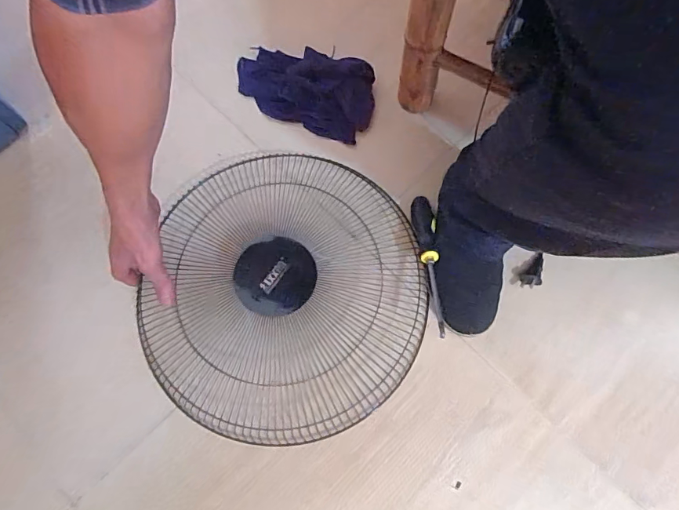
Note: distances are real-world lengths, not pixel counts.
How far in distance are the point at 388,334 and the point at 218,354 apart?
213mm

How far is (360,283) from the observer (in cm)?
57.4

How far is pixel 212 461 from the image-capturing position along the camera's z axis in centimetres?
57.7

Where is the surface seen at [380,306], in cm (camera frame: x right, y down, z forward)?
(5.3, 6.6, 57.0)

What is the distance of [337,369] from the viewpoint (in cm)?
54.0

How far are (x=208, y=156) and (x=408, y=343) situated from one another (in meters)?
0.436

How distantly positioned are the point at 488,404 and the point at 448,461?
0.295 feet

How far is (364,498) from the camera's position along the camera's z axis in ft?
1.775

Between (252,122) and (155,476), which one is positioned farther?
(252,122)

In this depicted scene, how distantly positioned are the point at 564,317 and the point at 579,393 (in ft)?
0.324

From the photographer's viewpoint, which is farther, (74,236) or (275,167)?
(74,236)

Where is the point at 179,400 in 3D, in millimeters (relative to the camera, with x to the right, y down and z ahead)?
(-197, 180, 544)

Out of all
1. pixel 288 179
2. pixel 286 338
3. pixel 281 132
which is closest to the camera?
pixel 286 338

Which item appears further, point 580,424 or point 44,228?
point 44,228

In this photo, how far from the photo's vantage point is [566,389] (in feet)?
1.899

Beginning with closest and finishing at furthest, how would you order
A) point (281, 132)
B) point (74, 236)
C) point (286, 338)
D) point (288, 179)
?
point (286, 338) → point (288, 179) → point (74, 236) → point (281, 132)

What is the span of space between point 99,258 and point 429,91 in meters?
0.573

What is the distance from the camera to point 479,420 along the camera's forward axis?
22.66 inches

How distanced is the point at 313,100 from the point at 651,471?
681 millimetres

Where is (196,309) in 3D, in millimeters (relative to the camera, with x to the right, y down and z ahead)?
(-182, 69, 560)

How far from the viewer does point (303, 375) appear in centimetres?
53.8

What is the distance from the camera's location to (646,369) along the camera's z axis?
571mm

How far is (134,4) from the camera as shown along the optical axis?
10.80 inches
